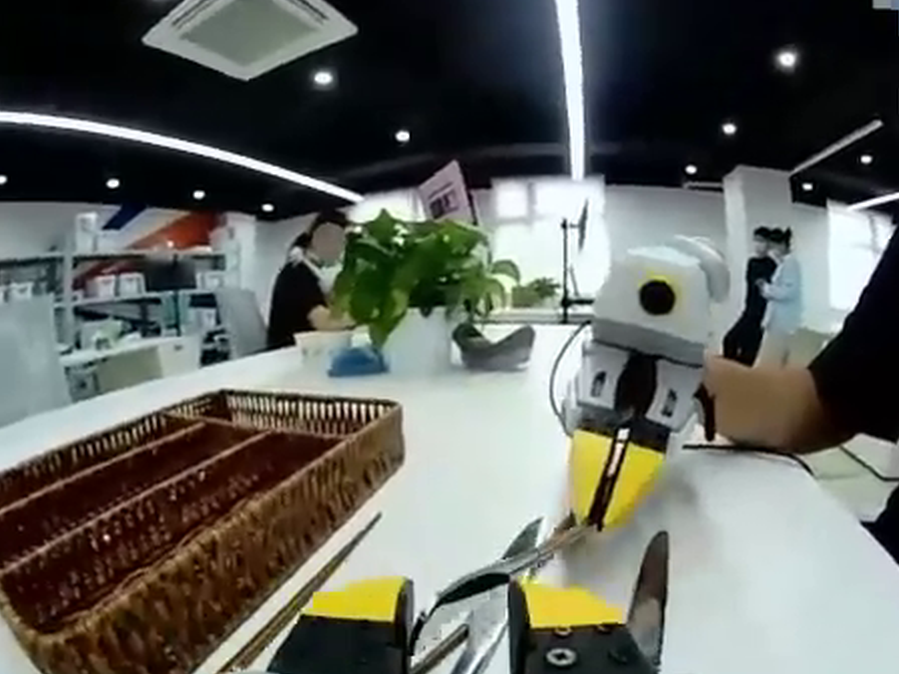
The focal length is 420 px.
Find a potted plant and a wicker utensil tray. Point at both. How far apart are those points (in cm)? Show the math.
Potted plant: at (416, 275), depth ≈ 70.9 cm
Wicker utensil tray: at (127, 546), depth ≈ 17.3 cm
Difference in the image plane ≈ 29.4 cm
Depth difference = 70.9 - 17.3 = 53.6 cm
Distance = sqrt(difference in the image plane^2 + depth difference^2) = sqrt(29.4^2 + 53.6^2) = 61.1 cm
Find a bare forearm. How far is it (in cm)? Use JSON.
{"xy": [769, 406], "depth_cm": 33.3}
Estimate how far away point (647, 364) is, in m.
0.253
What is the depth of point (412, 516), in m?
0.278
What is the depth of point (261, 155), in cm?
372.2
